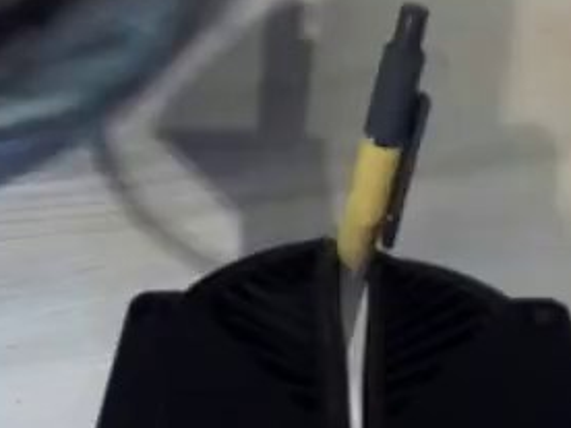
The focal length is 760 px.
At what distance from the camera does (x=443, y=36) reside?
0.25 m

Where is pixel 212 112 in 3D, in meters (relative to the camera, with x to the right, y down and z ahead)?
(-0.025, -0.035, 0.260)

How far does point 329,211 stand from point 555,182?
81mm

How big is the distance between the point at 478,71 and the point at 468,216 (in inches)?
2.05

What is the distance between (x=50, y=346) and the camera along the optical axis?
29.2cm

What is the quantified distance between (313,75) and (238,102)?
2.7cm

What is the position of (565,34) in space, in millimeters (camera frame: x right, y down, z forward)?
(93, -60, 245)

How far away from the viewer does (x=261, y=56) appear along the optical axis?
253 millimetres

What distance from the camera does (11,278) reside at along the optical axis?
28.3cm

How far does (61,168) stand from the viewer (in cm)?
26.9

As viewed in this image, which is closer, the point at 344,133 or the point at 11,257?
the point at 344,133

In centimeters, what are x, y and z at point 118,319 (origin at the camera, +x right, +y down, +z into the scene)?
(-6.1, 3.9, 28.7)

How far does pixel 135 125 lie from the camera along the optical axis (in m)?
0.26

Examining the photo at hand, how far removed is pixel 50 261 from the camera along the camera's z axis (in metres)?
0.28

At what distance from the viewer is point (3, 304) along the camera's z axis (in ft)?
0.94

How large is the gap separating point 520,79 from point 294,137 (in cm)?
7.9

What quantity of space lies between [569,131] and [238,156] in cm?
11.5

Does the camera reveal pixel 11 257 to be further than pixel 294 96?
Yes

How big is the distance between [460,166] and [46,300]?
158mm

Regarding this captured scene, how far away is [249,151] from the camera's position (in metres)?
0.26
